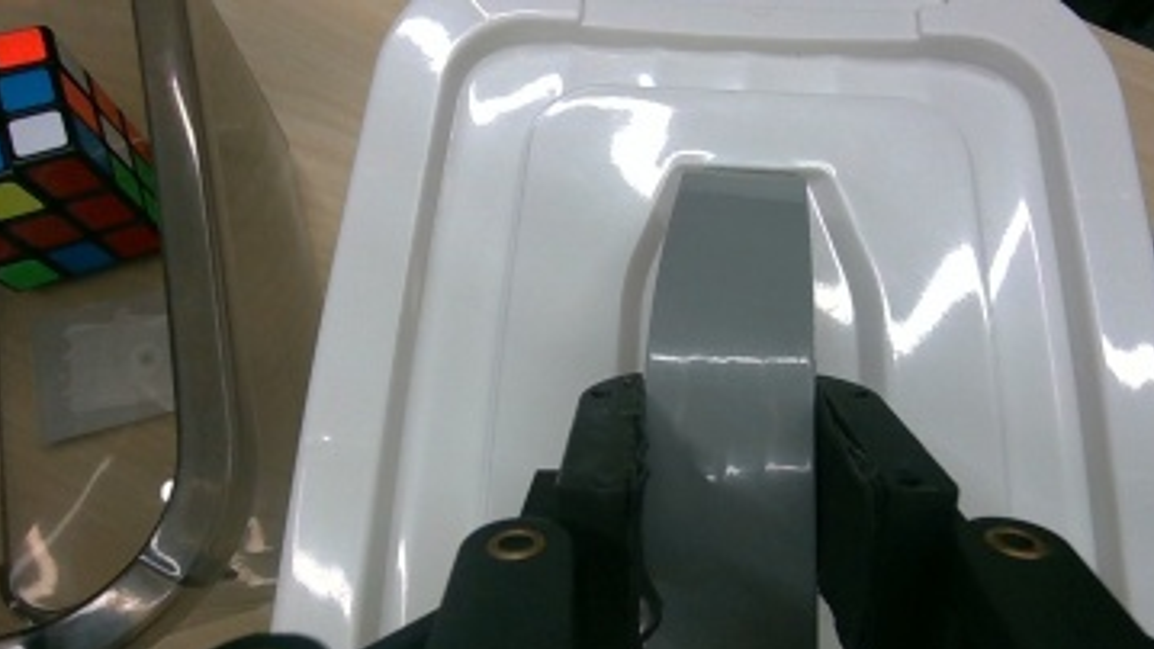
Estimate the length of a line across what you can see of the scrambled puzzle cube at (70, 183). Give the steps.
Actual size ~ 7.5 cm
Edges: (70, 59), (70, 277)
Size in the image = 277 - 59 = 218 px
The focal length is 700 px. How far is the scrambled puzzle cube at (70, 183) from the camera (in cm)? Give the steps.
Distance from the camera = focal length * actual size / size in the image = 700 * 7.5 / 218 = 24.1 cm
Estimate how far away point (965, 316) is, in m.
0.14
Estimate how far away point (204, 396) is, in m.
0.14
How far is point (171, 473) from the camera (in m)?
0.25
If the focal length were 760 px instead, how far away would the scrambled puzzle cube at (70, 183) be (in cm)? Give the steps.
Distance from the camera = focal length * actual size / size in the image = 760 * 7.5 / 218 = 26.1 cm
